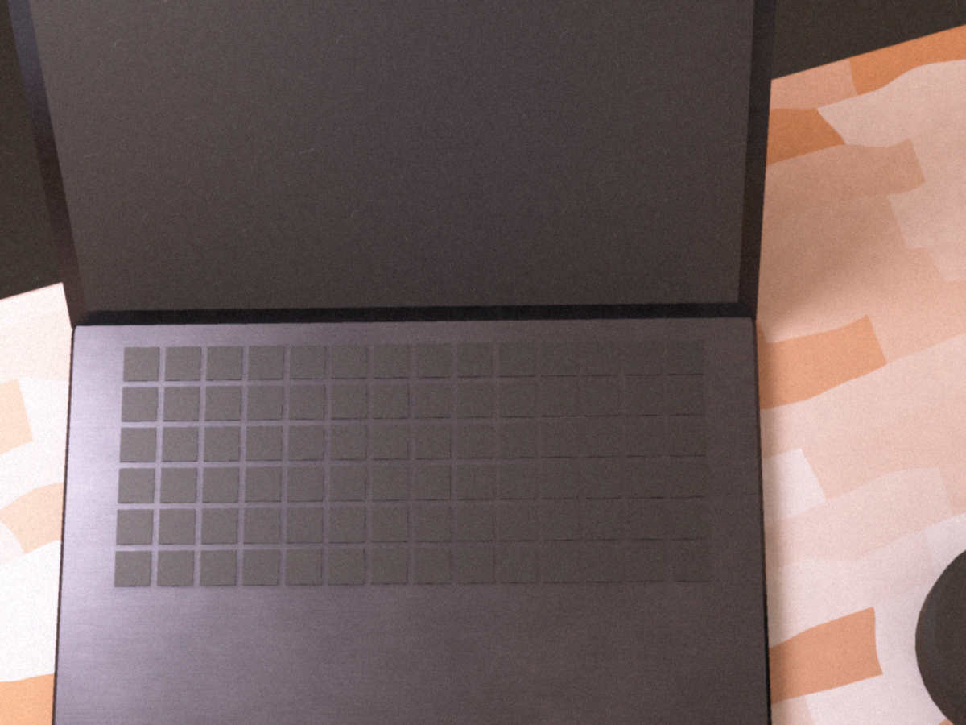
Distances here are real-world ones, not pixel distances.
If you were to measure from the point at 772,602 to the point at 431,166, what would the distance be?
245 millimetres

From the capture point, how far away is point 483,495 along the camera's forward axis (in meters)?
1.07

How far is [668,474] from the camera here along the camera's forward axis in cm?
106.8

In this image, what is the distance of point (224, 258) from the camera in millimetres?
1069

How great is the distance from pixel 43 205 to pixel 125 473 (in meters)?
0.99

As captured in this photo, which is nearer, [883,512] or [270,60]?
[270,60]

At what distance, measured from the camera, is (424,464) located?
1.07 m

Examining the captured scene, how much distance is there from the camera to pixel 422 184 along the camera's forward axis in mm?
1039

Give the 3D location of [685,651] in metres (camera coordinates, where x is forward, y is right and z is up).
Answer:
(1.045, 0.088, -0.126)

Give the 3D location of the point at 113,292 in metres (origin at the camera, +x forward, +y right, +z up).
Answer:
(1.084, -0.167, 0.032)

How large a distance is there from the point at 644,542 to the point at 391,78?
23.4 centimetres

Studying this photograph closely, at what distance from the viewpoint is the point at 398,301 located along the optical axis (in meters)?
1.08

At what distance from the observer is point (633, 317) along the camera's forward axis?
1090mm

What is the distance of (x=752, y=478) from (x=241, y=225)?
0.830 ft

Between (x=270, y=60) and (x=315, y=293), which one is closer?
(x=270, y=60)

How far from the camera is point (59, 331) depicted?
1111mm
